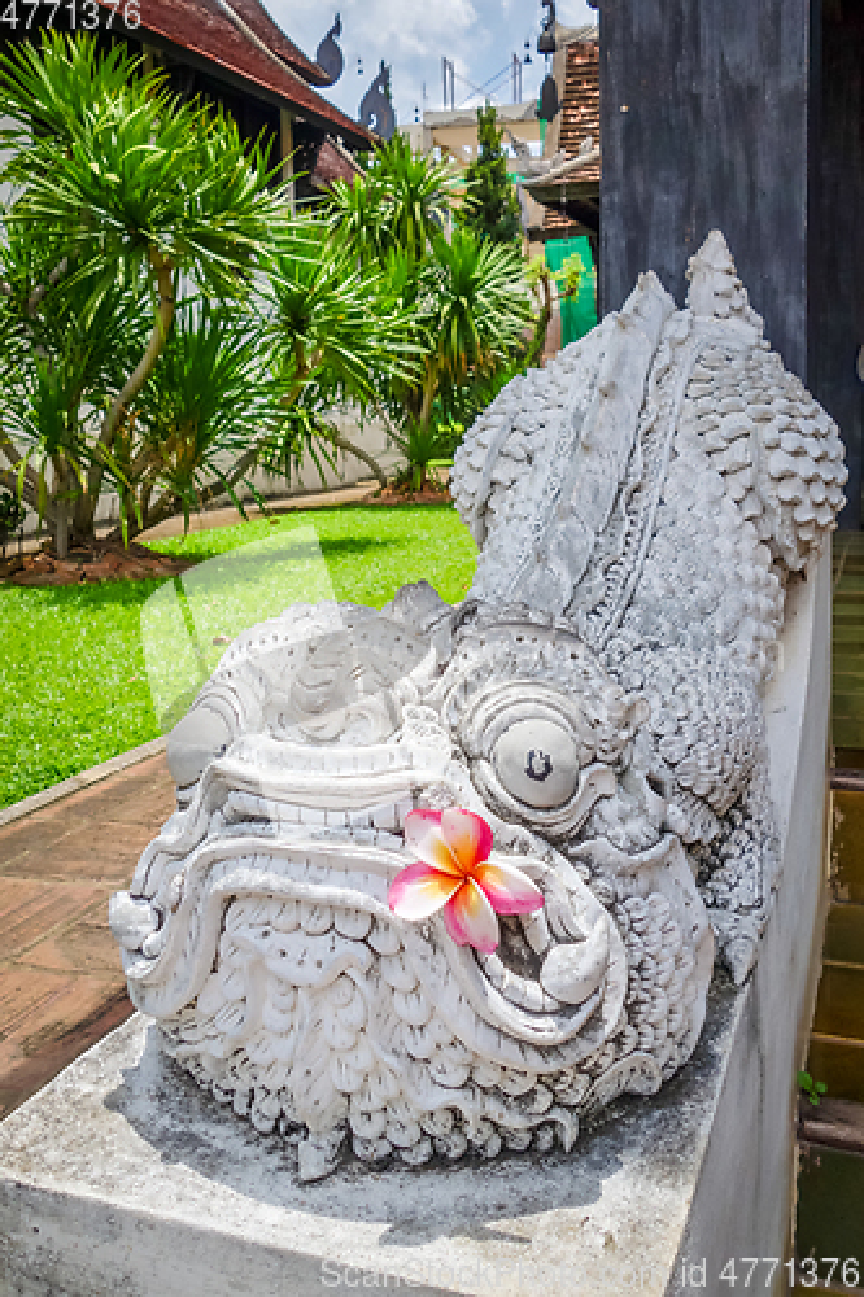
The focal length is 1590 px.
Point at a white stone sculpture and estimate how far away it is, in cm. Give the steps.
Location: (517, 740)
Endpoints: (276, 1129), (766, 343)
Apparent span = √((766 - 276)² + (1129 - 343)²) = 926 px
Physical span ≈ 52.3 cm
Distance from the camera = focal length × physical span / apparent span = 1590 × 52.3 / 926 = 89.8 cm
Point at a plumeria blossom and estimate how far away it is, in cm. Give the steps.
Location: (460, 878)
Endpoints: (406, 823), (499, 935)
Apparent span = √((499 - 406)² + (935 - 823)²) = 146 px
Physical span ≈ 7.5 cm
Distance from the camera = focal length × physical span / apparent span = 1590 × 7.5 / 146 = 81.7 cm
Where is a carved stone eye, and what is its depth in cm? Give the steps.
Location: (538, 763)
Endpoints: (509, 727), (564, 800)
Apparent span = √((564 - 509)² + (800 - 727)²) = 91 px
Physical span ≈ 5.0 cm
Distance from the camera = focal length × physical span / apparent span = 1590 × 5.0 / 91 = 87.4 cm
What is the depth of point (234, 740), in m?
0.893
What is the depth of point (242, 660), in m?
0.913
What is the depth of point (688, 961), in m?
0.905
